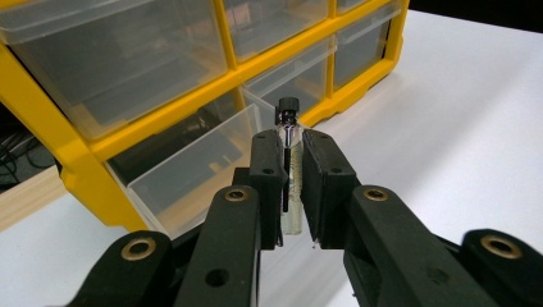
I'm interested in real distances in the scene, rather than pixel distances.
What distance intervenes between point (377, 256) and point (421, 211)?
0.221 meters

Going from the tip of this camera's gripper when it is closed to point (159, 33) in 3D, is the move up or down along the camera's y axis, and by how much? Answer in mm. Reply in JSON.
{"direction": "up", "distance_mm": 77}

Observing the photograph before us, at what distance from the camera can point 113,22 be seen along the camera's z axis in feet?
0.503

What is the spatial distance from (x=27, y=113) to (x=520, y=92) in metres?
0.486

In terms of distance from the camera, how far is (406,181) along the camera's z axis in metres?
0.272

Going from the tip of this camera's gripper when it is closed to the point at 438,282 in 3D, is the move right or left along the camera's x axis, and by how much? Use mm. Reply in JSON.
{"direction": "right", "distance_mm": 20}

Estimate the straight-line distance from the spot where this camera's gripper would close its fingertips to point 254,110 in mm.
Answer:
123

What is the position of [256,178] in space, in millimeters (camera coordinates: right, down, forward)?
(-4, 7, 81)

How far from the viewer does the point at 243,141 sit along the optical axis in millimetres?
237

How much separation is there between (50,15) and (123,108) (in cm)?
6.3

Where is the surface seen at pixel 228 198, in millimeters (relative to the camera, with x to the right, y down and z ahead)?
(-11, 12, 73)

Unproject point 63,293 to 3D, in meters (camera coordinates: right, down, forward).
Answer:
(-0.178, 0.119, 0.235)

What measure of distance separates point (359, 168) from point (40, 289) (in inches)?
12.36

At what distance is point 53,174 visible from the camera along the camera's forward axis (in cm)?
36.0

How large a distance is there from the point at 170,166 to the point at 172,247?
5.56 inches

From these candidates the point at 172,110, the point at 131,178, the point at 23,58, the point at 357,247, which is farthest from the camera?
the point at 131,178

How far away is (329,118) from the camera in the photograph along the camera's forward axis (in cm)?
34.7

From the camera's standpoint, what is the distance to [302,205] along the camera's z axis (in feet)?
0.331

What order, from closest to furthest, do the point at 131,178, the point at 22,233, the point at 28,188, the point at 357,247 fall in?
the point at 357,247 → the point at 131,178 → the point at 22,233 → the point at 28,188

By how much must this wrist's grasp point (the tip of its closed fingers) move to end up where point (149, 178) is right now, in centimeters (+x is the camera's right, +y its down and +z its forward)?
(-9.3, 1.5, 7.6)

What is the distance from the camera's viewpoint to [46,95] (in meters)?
0.152

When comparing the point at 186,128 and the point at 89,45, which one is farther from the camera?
the point at 186,128

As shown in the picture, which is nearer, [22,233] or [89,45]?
[89,45]

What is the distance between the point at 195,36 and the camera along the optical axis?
7.45 inches

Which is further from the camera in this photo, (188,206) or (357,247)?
(188,206)

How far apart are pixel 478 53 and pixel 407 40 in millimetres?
104

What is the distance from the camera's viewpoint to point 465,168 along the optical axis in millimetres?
275
